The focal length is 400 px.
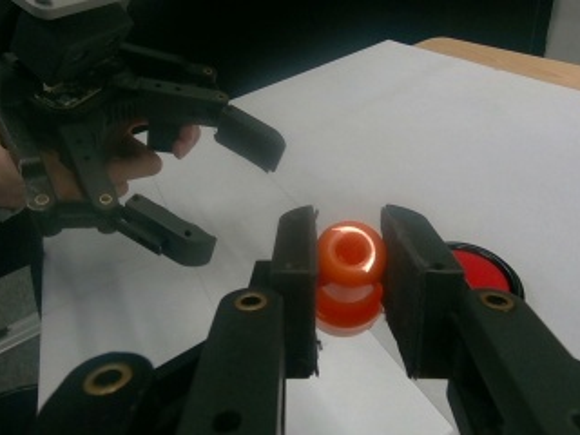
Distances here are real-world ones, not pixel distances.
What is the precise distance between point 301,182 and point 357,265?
0.835ft

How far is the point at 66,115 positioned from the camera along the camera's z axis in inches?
7.19

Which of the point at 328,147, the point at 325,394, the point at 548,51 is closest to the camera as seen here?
the point at 325,394

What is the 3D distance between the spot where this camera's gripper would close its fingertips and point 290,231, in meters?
0.03

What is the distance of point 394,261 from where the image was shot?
8.9cm

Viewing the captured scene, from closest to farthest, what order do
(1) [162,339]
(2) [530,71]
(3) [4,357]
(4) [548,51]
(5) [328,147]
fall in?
(1) [162,339], (5) [328,147], (2) [530,71], (3) [4,357], (4) [548,51]

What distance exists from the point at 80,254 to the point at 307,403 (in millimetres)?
232

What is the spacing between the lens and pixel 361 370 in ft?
0.66

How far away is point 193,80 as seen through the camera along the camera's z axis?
0.23m

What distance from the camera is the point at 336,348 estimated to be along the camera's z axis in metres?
0.21

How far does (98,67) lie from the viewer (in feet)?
0.64

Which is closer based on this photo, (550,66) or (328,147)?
(328,147)

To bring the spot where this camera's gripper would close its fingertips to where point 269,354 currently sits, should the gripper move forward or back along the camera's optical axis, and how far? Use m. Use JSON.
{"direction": "back", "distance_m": 0.054}

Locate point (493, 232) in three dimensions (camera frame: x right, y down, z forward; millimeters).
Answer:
(134, 10, 250)

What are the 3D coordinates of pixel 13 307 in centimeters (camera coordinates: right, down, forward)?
(-86.6, 28.2, 128.6)

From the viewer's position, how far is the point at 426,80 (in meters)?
0.45

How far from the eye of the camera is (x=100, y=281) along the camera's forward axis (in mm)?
299

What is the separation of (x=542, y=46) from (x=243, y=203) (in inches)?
64.33

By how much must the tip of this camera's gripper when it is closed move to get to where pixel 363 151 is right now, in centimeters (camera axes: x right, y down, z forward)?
(5.2, -6.7, 24.9)

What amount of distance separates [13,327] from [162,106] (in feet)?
4.31

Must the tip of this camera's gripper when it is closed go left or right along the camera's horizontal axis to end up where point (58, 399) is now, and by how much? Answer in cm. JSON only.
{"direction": "left", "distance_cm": 4.7}

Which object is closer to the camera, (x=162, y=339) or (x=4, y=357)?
(x=162, y=339)

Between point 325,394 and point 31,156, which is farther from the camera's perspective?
point 325,394

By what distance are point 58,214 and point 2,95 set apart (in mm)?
62

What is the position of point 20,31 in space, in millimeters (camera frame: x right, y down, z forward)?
(-105, -73, 160)

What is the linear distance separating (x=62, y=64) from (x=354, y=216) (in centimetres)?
20.1

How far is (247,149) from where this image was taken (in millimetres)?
223
